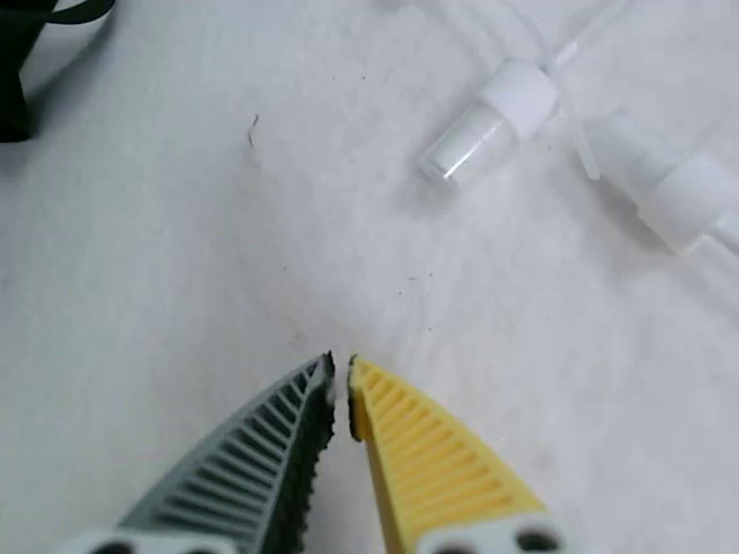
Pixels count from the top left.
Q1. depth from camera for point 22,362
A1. Approx. 19.8 cm

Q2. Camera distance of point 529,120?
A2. Approx. 16.3 cm

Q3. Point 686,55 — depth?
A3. Approx. 17.0 cm

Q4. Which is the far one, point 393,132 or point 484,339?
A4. Point 393,132

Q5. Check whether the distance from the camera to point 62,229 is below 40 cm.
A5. Yes

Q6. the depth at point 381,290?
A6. Approx. 17.2 cm

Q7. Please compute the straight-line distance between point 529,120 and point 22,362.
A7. Approx. 20.2 cm

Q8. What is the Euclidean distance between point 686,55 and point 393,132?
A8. Approx. 9.9 cm

